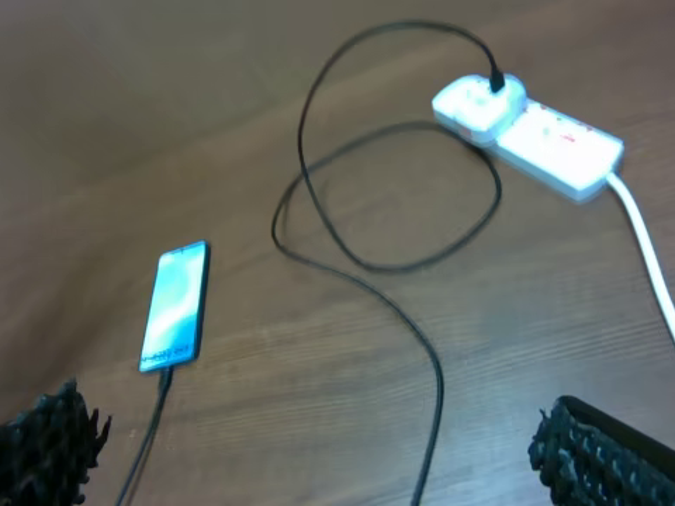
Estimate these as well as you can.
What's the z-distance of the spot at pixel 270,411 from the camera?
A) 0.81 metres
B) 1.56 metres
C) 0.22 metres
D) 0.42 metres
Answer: D) 0.42 metres
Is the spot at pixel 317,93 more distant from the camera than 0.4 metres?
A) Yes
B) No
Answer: A) Yes
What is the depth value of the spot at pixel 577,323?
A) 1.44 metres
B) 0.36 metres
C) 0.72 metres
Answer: B) 0.36 metres
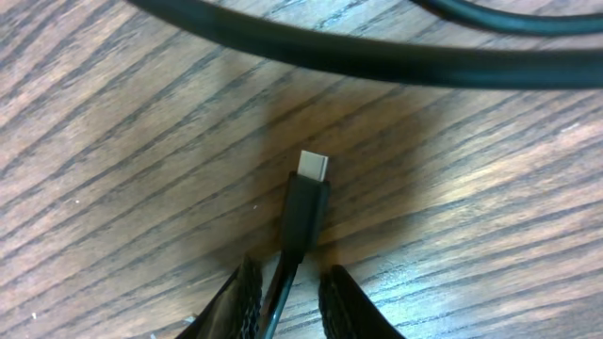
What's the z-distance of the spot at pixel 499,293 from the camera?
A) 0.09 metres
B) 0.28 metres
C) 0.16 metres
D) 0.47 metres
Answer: A) 0.09 metres
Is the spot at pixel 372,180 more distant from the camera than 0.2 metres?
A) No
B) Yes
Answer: A) No
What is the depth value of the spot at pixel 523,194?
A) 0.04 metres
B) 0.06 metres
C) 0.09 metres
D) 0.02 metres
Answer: C) 0.09 metres
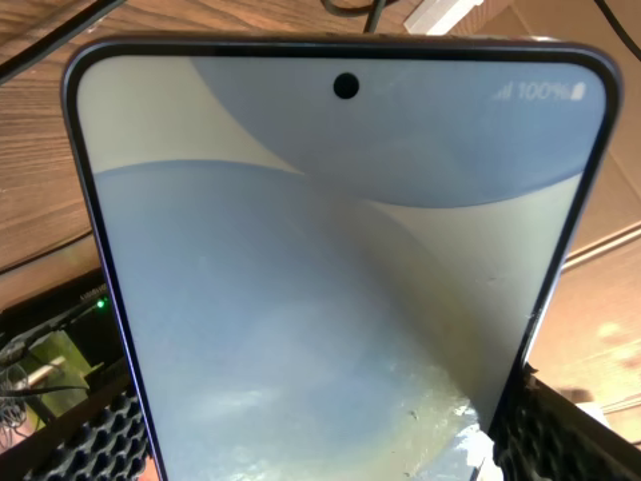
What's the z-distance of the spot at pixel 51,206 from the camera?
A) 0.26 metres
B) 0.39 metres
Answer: A) 0.26 metres
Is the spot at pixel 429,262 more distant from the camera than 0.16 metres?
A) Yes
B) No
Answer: B) No
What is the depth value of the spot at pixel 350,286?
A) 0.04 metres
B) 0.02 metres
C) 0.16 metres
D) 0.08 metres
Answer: D) 0.08 metres
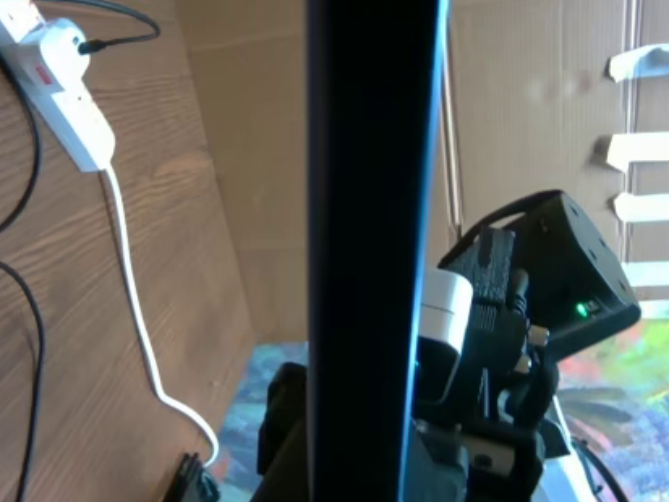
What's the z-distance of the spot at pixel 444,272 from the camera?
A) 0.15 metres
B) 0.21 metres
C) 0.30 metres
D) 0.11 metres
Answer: A) 0.15 metres
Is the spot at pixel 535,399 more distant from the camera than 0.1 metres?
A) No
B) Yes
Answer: B) Yes
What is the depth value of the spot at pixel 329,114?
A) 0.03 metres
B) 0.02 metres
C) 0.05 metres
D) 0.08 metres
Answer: C) 0.05 metres
